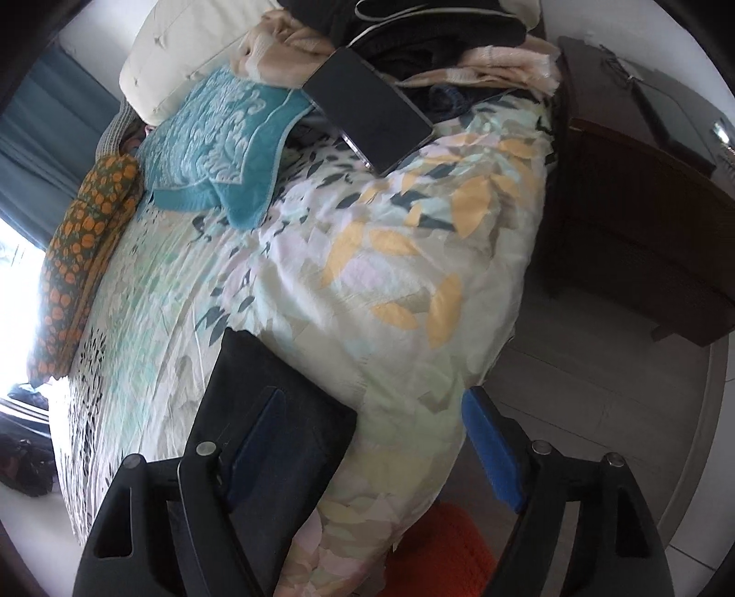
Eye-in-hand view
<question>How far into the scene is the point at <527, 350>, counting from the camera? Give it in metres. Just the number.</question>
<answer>0.539</answer>
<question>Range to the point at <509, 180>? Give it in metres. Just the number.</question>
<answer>0.179</answer>
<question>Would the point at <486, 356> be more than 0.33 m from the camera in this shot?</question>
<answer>No.</answer>
